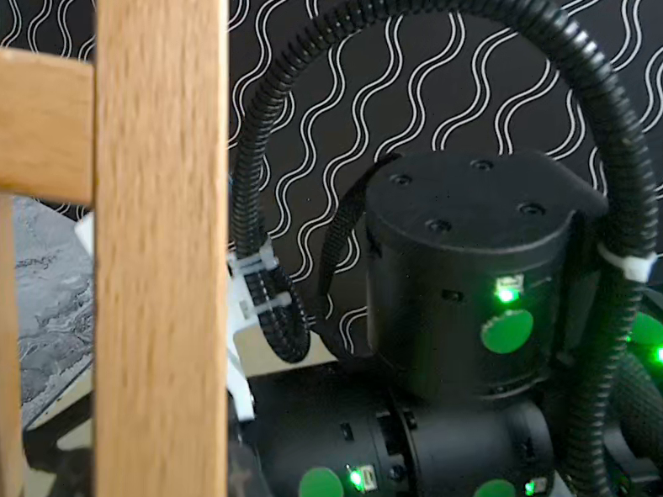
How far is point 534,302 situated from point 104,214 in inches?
6.24

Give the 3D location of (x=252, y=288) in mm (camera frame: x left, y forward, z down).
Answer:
(33, 233, 15)

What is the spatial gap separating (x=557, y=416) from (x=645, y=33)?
0.425 metres

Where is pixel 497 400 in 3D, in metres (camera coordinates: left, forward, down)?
(-0.052, 0.226, 0.046)

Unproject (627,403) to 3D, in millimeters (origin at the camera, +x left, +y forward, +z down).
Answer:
(-88, 224, 44)

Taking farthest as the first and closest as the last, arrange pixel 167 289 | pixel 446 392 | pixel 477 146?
pixel 477 146 > pixel 446 392 > pixel 167 289

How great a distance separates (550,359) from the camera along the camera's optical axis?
0.221m

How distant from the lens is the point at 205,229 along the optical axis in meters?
0.075

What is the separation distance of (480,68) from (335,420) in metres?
0.434

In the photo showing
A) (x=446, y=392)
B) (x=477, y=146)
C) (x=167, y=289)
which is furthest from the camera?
(x=477, y=146)

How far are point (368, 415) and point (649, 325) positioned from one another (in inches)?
3.78

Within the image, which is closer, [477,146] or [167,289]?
[167,289]

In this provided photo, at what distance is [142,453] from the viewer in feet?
0.243

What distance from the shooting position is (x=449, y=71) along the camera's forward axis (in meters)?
0.578

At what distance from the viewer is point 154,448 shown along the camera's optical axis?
7.4cm

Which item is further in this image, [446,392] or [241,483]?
[446,392]

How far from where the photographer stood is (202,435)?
7.6 centimetres

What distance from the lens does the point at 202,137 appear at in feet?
0.243

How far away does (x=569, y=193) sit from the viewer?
207 millimetres

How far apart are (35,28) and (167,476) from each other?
72.1 centimetres

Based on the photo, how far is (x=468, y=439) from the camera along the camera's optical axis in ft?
0.746
